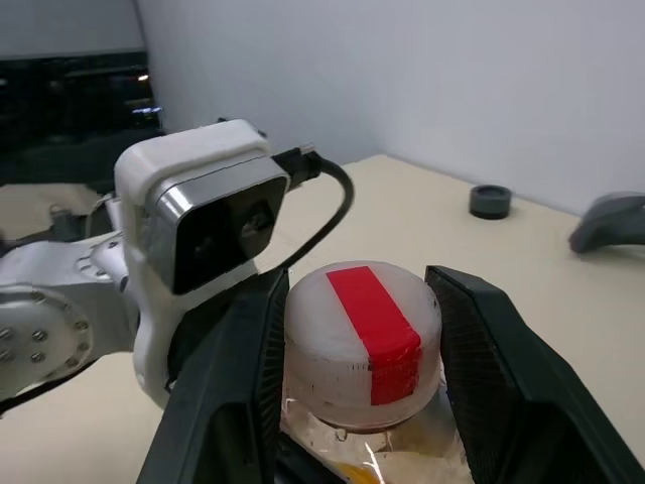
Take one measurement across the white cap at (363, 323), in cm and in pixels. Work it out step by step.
Physical span: about 4.1 cm
Opposite edges: (363, 261), (363, 431)
Span in pixels = 431 - 261 = 170 px
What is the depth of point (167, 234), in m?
0.11
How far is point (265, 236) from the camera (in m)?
0.14
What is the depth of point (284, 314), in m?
0.09
